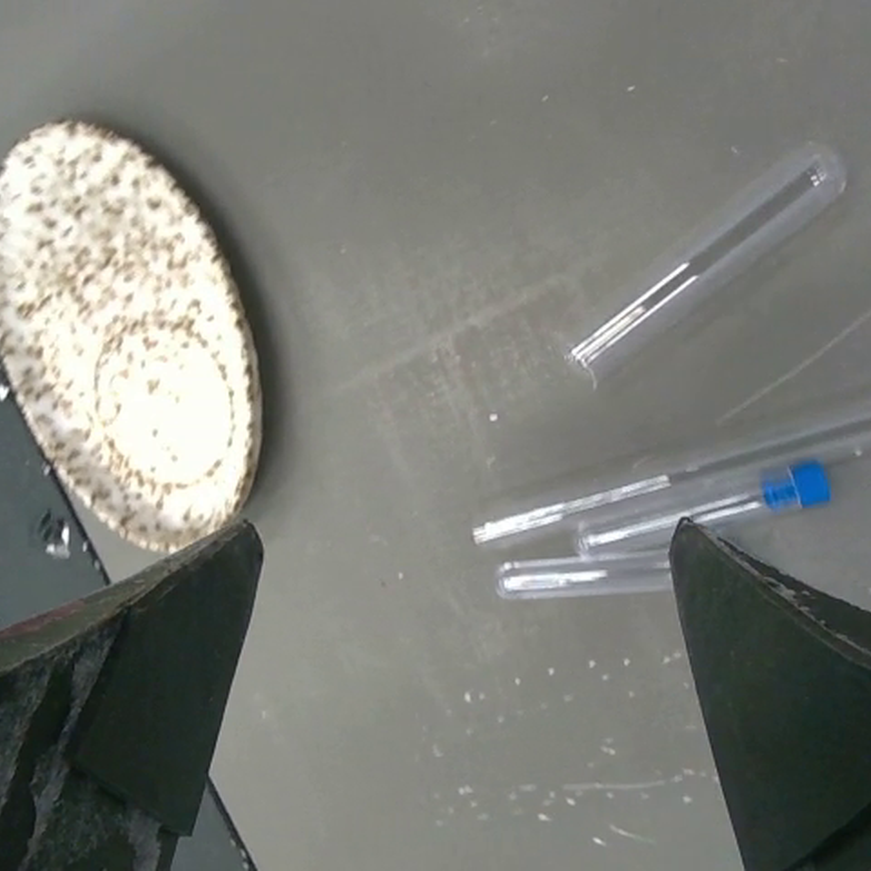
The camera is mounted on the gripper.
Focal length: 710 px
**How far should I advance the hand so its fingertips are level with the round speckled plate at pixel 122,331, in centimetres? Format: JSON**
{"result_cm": 13.6}

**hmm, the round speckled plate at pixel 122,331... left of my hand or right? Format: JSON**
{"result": "left"}

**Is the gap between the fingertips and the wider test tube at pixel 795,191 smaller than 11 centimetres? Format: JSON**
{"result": false}

